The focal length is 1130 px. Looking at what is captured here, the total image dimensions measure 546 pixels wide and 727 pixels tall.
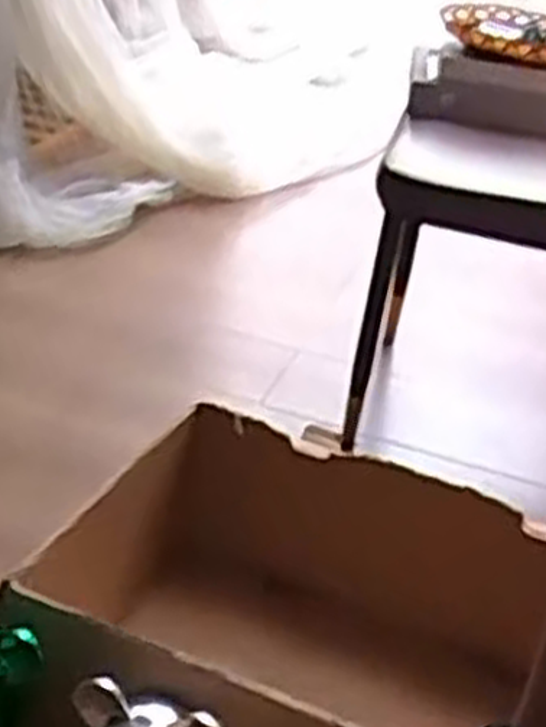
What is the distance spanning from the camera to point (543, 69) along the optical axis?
1678 mm

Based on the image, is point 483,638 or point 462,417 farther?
point 462,417

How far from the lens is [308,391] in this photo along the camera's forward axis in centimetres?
188.4

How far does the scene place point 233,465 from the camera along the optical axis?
1272 millimetres

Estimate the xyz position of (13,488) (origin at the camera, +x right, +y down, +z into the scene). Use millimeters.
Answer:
(-376, 182, 1625)

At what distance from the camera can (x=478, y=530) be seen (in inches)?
48.36

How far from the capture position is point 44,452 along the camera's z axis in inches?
66.25

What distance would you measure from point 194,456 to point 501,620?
15.24 inches

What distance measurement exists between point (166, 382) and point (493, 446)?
60.3 cm

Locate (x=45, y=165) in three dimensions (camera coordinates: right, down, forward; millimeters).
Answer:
(-553, -478, 2778)

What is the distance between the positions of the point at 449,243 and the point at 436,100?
1.245 feet

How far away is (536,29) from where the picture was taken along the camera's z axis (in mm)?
1705

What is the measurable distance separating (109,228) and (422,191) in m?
1.011

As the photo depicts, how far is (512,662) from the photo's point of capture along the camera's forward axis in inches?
47.53

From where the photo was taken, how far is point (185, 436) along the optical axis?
130.9 cm

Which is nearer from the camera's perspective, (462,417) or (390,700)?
(390,700)

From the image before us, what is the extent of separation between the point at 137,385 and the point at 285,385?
0.243 metres

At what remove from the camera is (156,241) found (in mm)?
2317

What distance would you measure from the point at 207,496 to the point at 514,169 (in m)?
0.695

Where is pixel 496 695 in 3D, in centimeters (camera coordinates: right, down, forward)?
(24.0, 35.8, 119.4)
